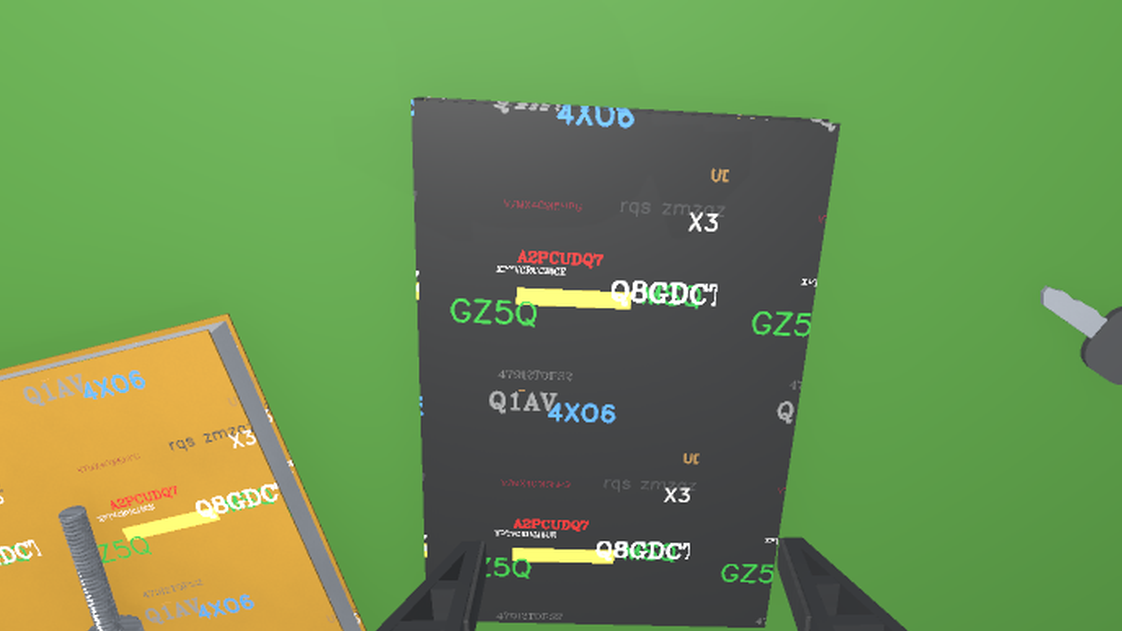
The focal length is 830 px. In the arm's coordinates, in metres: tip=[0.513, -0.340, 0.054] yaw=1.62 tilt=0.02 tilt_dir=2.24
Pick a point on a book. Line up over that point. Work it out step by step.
Book: at (614, 351)
Spot straight below the gripper: (612, 347)
Error right in the image ≈ 0.000 m
Error up in the image ≈ -0.001 m
Image right, in the arm's axes = (cos(yaw), sin(yaw)) = (cos(1.62), sin(1.62)) = (-0.049, 0.999)
Image up, in the arm's axes = (-sin(yaw), cos(yaw)) = (-0.999, -0.049)
Move = error right × image right + error up × image up = 0.000 × (-0.049, 0.999) + (-0.001) × (-0.999, -0.049) = (0.001, 0.000) m
Goal = tip + move = (0.513, -0.340) + (0.001, 0.000) = (0.514, -0.340) m
Length of the move = √(0.001² + 0.000²) = 0.001 m
Lined up before moving (within 0.02 m)? 0.001 < 0.02, so yes
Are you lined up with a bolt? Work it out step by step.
Bolt: at (95, 582)
Spot straight below the gripper: (612, 347)
Error right in the image ≈ -0.176 m
Error up in the image ≈ -0.075 m
Image right, in the arm's axes = (cos(yaw), sin(yaw)) = (cos(1.62), sin(1.62)) = (-0.049, 0.999)
Image up, in the arm's axes = (-sin(yaw), cos(yaw)) = (-0.999, -0.049)
Move = error right × image right + error up × image up = -0.176 × (-0.049, 0.999) + (-0.075) × (-0.999, -0.049) = (0.084, -0.172) m
Goal = tip + move = (0.513, -0.340) + (0.084, -0.172) = (0.597, -0.512) m
Length of the move = √(0.084² + (-0.172)²) = 0.191 m
Lined up (within 0.02 m)? 0.191 ≥ 0.02, so no
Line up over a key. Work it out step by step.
Key: at (1111, 336)
Spot straight below the gripper: (612, 347)
Error right in the image ≈ 0.175 m
Error up in the image ≈ -0.003 m
Image right, in the arm's axes = (cos(yaw), sin(yaw)) = (cos(1.62), sin(1.62)) = (-0.049, 0.999)
Image up, in the arm's axes = (-sin(yaw), cos(yaw)) = (-0.999, -0.049)
Move = error right × image right + error up × image up = 0.175 × (-0.049, 0.999) + (-0.003) × (-0.999, -0.049) = (-0.006, 0.175) m
Goal = tip + move = (0.513, -0.340) + (-0.006, 0.175) = (0.507, -0.165) m
Length of the move = √((-0.006)² + 0.175²) = 0.175 m
Lined up before moving (within 0.02 m)? 0.175 ≥ 0.02, so no
